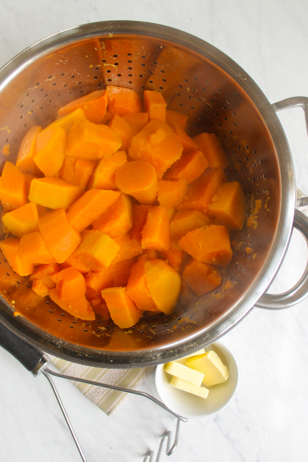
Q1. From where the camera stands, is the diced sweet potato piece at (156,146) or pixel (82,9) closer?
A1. diced sweet potato piece at (156,146)

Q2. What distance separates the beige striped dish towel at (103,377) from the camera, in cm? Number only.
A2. 39

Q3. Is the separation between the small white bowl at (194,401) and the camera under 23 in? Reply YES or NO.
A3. YES

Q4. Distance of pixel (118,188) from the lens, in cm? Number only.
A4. 35

